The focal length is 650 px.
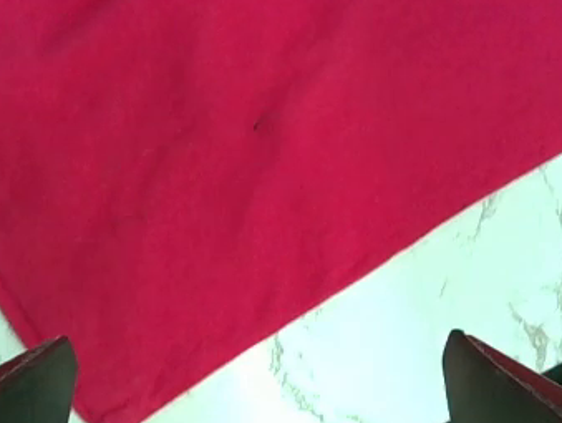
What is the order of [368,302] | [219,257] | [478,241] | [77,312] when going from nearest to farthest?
[77,312]
[219,257]
[368,302]
[478,241]

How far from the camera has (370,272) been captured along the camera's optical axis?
0.364 metres

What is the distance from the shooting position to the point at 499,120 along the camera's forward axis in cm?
39.6

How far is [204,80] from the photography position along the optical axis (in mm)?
327

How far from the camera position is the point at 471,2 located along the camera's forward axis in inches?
15.30

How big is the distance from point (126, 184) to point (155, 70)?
0.057 m

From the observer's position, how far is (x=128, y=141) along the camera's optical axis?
312 mm

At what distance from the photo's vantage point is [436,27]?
0.379 m

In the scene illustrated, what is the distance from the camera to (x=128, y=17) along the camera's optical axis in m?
0.313

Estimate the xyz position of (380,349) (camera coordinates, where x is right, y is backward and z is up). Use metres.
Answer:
(0.056, -0.366, -0.078)

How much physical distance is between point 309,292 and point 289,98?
0.102 metres

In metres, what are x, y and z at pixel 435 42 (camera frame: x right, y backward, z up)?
(0.087, -0.379, 0.095)

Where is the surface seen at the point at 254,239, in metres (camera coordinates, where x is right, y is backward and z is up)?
(-0.014, -0.335, -0.015)

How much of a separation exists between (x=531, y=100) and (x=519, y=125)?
0.69 inches

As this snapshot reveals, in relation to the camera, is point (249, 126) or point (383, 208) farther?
point (383, 208)

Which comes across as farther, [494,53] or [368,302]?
[494,53]

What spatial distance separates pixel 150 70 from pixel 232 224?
0.085 meters

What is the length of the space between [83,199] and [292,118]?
0.115 meters

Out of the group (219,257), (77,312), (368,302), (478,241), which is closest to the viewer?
(77,312)

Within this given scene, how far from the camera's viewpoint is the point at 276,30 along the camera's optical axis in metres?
0.341

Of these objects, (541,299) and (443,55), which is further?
(541,299)

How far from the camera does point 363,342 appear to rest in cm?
36.2

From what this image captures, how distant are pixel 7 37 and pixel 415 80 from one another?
21.3 cm
